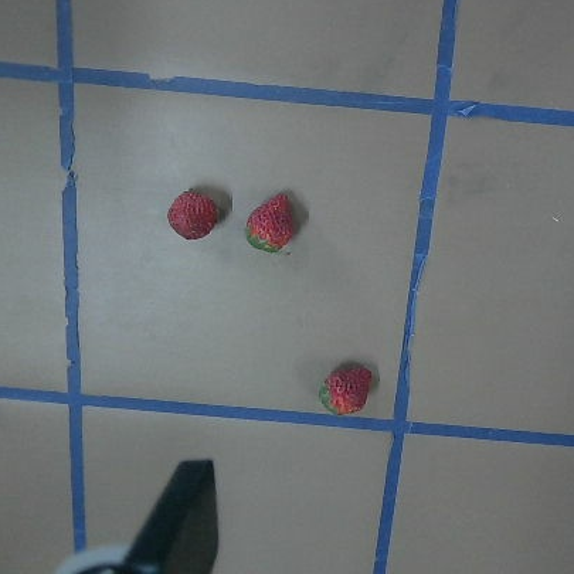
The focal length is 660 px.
The strawberry @ (x=194, y=211) sits 0.296 m from the gripper's fingertips.
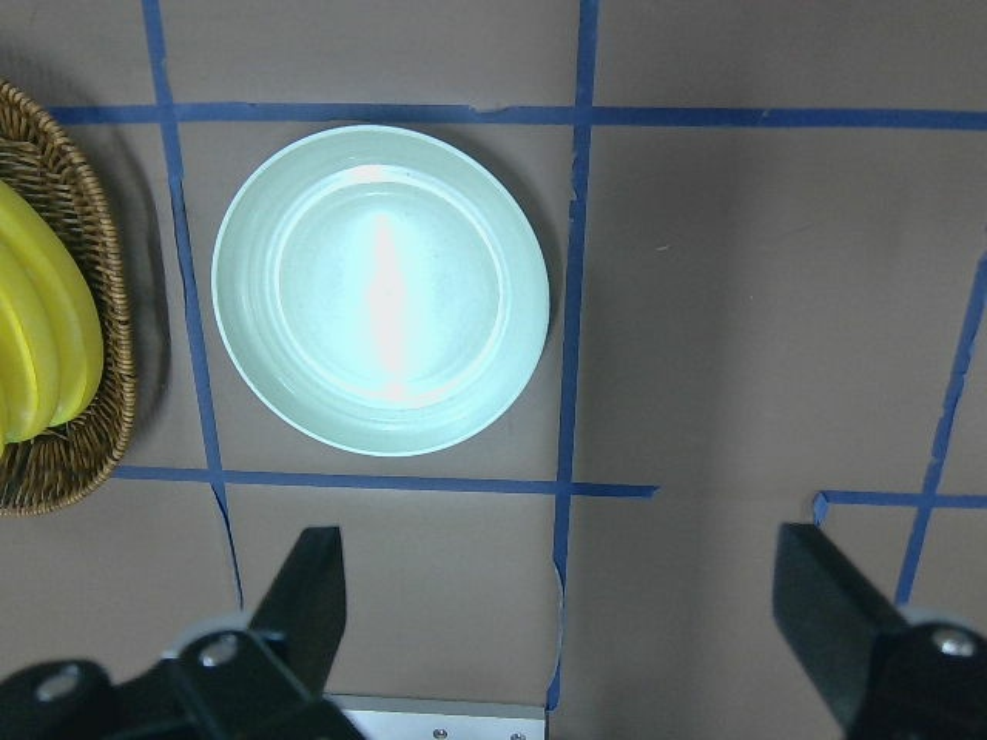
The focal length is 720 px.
The plate @ (x=381, y=281) sits 0.300 m from the gripper's fingertips.
